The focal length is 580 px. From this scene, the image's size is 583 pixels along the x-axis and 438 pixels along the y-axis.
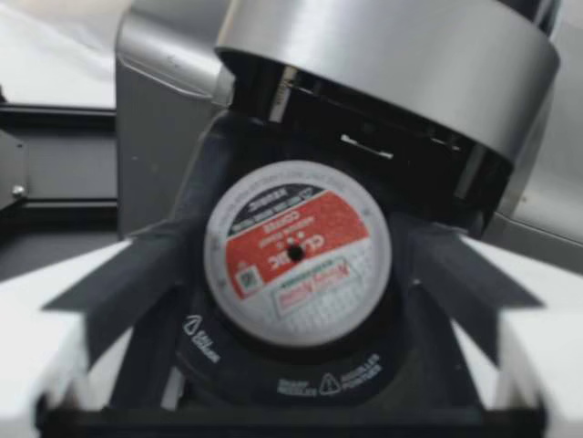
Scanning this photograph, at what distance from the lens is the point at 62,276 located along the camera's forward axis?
8.2 centimetres

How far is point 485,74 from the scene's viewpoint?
0.14m

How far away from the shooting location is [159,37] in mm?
240

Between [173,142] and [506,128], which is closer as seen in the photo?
[506,128]

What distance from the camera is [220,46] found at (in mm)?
158

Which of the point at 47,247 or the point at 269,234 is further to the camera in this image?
the point at 47,247

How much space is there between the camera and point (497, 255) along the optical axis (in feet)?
0.29

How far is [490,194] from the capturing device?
0.23 metres

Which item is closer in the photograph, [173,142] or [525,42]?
[525,42]

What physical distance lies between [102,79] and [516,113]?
27.86 inches

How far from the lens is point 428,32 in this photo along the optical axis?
13.7 cm

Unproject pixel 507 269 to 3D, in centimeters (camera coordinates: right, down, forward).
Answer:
(3.1, 0.6, 8.3)

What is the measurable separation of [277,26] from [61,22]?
77.3 centimetres

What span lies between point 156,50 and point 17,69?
0.58 metres

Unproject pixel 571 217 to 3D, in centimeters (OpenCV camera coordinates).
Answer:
(11.0, -0.4, 22.6)

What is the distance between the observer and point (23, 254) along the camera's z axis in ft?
1.67

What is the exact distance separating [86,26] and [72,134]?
0.24m

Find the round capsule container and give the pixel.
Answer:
[297,265]
